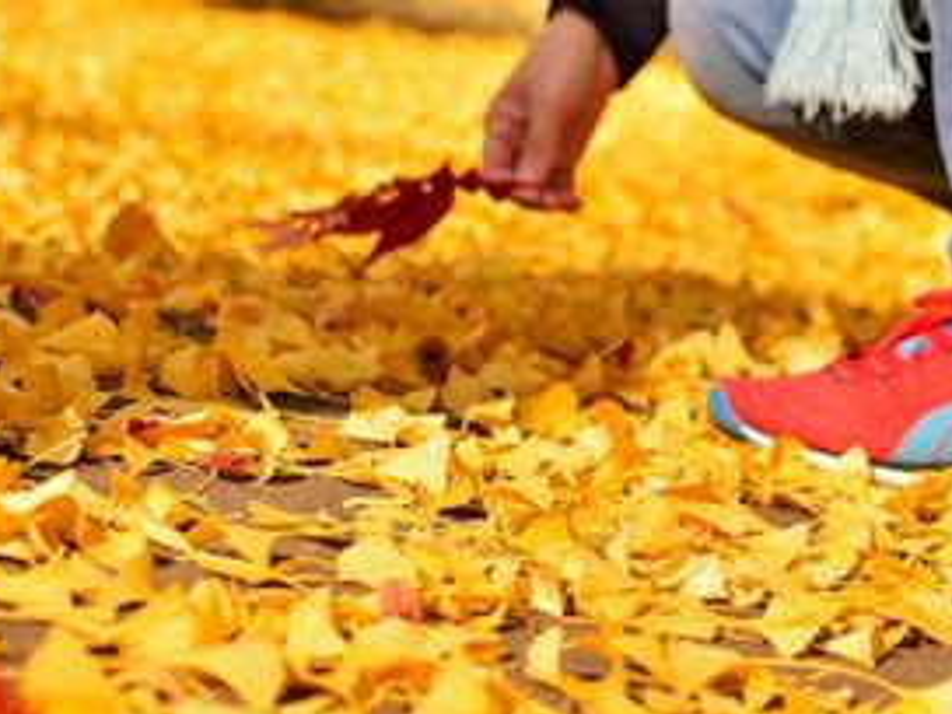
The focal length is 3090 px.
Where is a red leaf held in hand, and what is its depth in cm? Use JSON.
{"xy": [383, 211], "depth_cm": 191.6}
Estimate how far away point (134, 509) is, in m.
1.41
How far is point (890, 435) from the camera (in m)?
1.69
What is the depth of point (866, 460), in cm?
168.0
